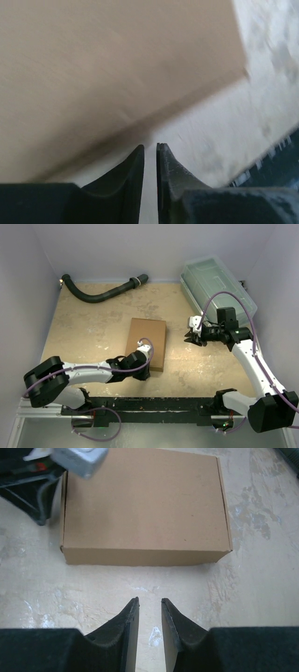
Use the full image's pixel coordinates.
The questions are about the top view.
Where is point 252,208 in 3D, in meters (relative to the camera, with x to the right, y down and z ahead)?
(0.017, 0.016, 0.031)

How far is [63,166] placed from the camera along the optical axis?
0.15m

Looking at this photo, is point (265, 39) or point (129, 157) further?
point (265, 39)

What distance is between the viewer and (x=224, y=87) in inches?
6.84

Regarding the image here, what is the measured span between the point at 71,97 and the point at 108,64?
0.03 meters

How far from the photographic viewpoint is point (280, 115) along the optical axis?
0.20 metres

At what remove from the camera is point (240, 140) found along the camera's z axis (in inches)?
7.57

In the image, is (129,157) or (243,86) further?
(243,86)

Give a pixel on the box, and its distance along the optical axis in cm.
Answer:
(79, 70), 13.6 cm

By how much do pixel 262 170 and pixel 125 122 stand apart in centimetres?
16.0

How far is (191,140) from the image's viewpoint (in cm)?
17.4

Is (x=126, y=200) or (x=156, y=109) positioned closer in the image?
(x=126, y=200)

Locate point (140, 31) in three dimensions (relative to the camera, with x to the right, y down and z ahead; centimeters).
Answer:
(-0.6, -5.7, 14.3)

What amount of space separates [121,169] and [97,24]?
0.09 meters

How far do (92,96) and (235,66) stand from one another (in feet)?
0.40

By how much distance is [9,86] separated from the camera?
0.13 metres

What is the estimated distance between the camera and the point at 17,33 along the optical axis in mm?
122

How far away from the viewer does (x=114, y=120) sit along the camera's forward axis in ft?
0.49
